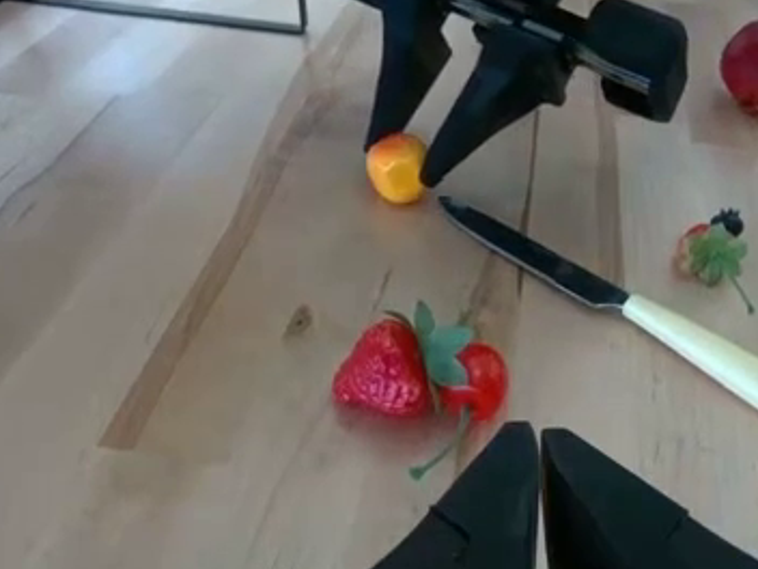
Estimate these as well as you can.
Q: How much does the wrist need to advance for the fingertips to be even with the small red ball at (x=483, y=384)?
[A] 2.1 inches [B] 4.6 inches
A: B
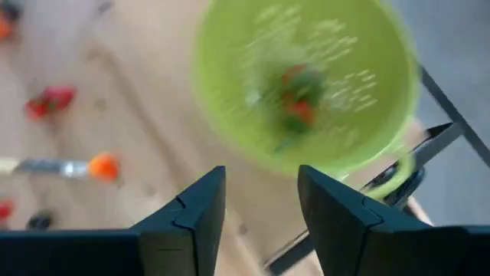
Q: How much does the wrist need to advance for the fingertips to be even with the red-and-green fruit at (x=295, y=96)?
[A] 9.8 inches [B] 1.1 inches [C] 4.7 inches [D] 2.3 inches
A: C
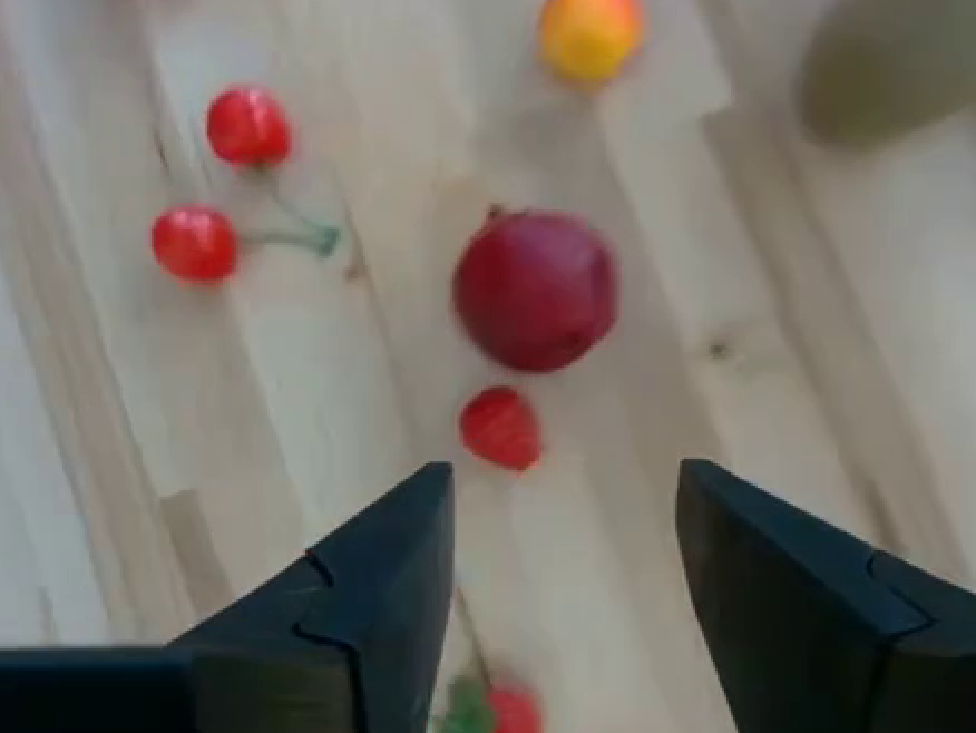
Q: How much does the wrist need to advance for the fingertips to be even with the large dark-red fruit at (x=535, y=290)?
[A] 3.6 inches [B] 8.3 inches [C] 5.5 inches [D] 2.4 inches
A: A
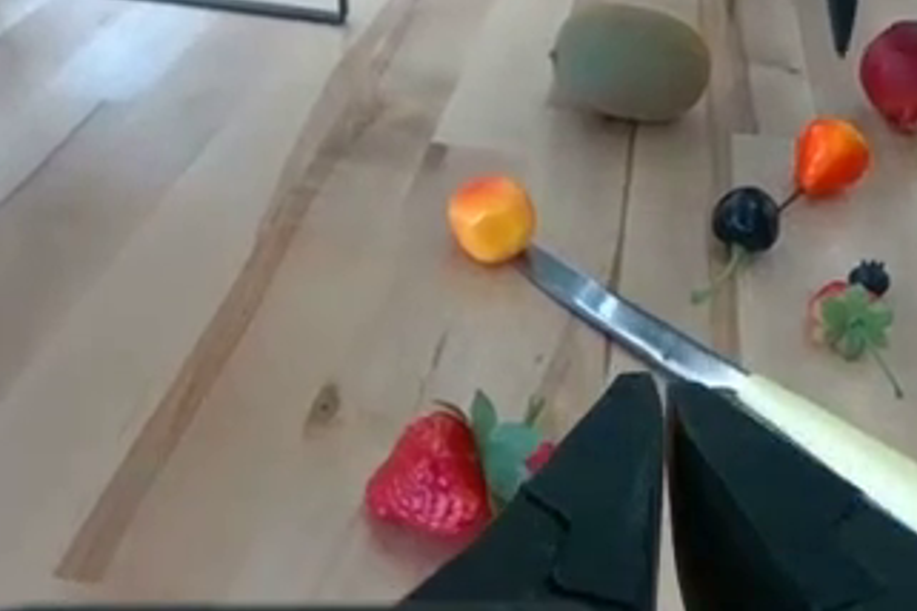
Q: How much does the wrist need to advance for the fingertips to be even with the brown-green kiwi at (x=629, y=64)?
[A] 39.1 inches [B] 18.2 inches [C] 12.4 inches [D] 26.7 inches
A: C
